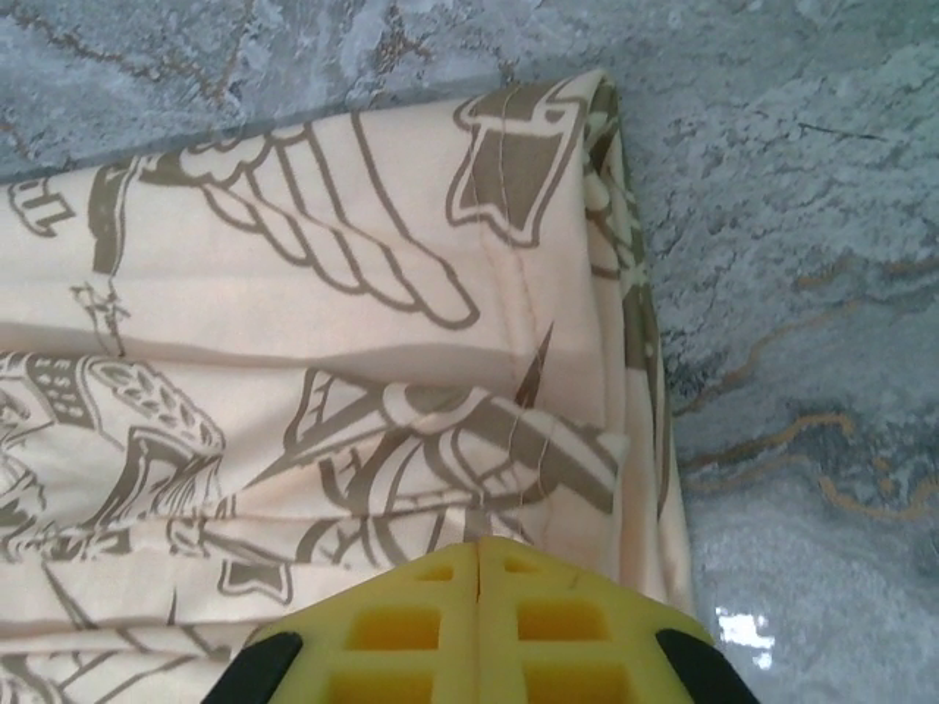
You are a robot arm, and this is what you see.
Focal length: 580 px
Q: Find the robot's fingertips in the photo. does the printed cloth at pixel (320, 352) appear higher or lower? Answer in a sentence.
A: In the photo, the printed cloth at pixel (320, 352) appears higher than the robot's fingertips.
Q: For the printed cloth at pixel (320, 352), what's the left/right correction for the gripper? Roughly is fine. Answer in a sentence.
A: Relative to the jaws, the side-to-side position of the printed cloth at pixel (320, 352) is 3 cm to the left.
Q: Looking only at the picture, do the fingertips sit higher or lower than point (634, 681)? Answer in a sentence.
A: The fingertips are higher in the picture.
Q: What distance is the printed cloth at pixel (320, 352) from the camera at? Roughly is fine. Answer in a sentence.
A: The depth at the printed cloth at pixel (320, 352) is 12 cm.
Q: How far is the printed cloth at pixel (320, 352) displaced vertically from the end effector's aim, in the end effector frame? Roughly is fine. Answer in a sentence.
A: To line the gripper up with the printed cloth at pixel (320, 352) in its own frame, it must move 2 cm up.
